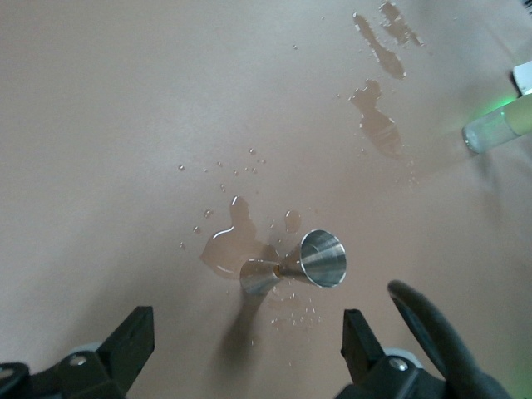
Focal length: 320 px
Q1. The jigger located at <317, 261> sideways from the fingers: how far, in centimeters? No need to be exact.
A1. 5 cm right, more or less.

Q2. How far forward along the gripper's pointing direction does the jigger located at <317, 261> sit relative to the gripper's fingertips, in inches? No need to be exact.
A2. 5 in more.

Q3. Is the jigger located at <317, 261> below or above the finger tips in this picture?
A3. The jigger located at <317, 261> appears above the finger tips in the picture.

